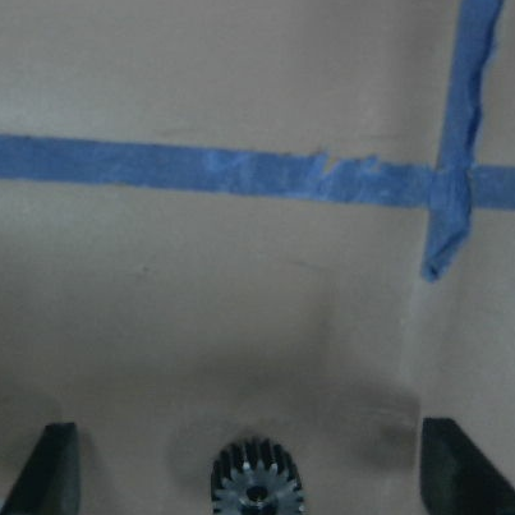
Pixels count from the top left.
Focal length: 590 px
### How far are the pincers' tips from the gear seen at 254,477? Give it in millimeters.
24

